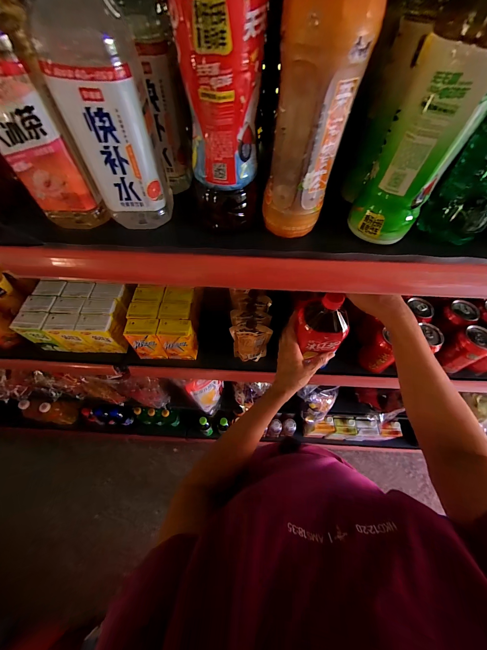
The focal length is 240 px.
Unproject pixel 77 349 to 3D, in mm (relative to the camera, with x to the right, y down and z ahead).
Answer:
(-395, 59, 575)

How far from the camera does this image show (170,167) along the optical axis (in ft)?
0.960

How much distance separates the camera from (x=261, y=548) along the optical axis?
21.3 centimetres

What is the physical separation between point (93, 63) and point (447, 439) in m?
0.530

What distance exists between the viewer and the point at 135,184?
9.41 inches

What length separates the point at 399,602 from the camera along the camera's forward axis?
0.167m

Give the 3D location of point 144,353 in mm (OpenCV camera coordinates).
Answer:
(-227, 66, 557)

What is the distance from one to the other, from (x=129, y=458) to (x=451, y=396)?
159.0cm

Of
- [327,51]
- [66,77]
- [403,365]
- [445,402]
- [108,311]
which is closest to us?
[327,51]

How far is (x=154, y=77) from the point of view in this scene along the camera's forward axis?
22.9 centimetres

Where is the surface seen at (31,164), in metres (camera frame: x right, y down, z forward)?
(-0.196, -0.148, 0.224)

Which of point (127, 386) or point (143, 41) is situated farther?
point (127, 386)

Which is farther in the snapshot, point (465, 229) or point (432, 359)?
point (432, 359)

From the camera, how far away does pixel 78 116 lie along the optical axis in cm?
19.4

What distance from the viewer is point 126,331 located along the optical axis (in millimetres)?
495

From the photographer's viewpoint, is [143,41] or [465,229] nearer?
[143,41]

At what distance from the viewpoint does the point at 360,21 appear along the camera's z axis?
144mm

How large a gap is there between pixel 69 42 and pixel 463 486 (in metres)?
0.571

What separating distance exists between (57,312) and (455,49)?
668 mm

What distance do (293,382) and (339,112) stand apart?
0.381 meters

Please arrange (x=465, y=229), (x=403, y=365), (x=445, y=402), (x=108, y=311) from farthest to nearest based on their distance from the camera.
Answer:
(x=108, y=311), (x=403, y=365), (x=445, y=402), (x=465, y=229)

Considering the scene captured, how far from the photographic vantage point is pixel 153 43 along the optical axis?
21.6 centimetres

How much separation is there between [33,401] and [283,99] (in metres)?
1.513
